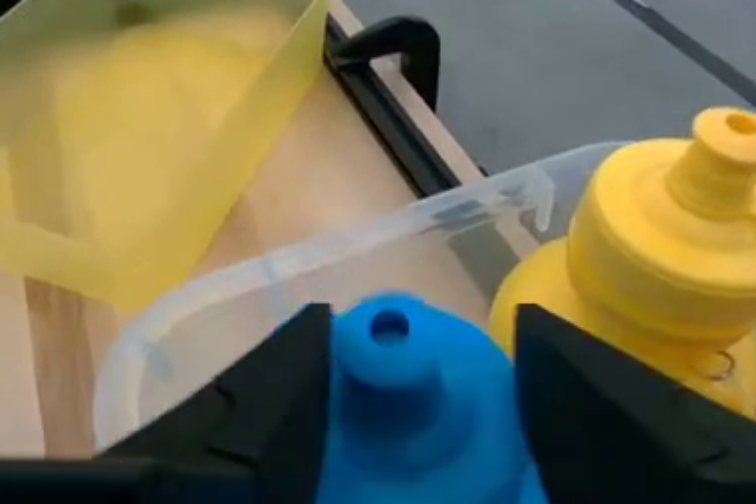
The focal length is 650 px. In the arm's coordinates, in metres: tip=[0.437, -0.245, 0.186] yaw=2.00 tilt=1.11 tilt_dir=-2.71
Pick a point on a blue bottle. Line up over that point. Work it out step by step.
Blue bottle: pixel (411, 437)
Where the gripper would land: (426, 331)
Error right in the image ≈ -0.003 m
Error up in the image ≈ -0.019 m
Image right, in the arm's axes = (cos(yaw), sin(yaw)) = (cos(2.00), sin(2.00)) = (-0.416, 0.909)
Image up, in the arm's axes = (-sin(yaw), cos(yaw)) = (-0.909, -0.416)
Move = error right · image right + error up · image up = -0.003 · (-0.416, 0.909) + (-0.019) · (-0.909, -0.416) = (0.019, 0.005) m
New position = tip + move = (0.437, -0.245) + (0.019, 0.005) = (0.456, -0.240) m
Distance to move = √(0.019² + 0.005²) = 0.01965 m
Lined up before the move (within 0.02 m)? 0.01965 < 0.02, so yes
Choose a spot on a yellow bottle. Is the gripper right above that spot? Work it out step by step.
Yellow bottle: pixel (679, 278)
Where the gripper would land: (426, 331)
Error right in the image ≈ 0.052 m
Error up in the image ≈ 0.017 m
Image right, in the arm's axes = (cos(yaw), sin(yaw)) = (cos(2.00), sin(2.00)) = (-0.416, 0.909)
Image up, in the arm's axes = (-sin(yaw), cos(yaw)) = (-0.909, -0.416)
Move = error right · image right + error up · image up = 0.052 · (-0.416, 0.909) + 0.017 · (-0.909, -0.416) = (-0.037, 0.040) m
New position = tip + move = (0.437, -0.245) + (-0.037, 0.040) = (0.400, -0.205) m
Distance to move = √((-0.037)² + 0.040²) = 0.054 m
Lined up (within 0.02 m)? 0.054 ≥ 0.02, so no
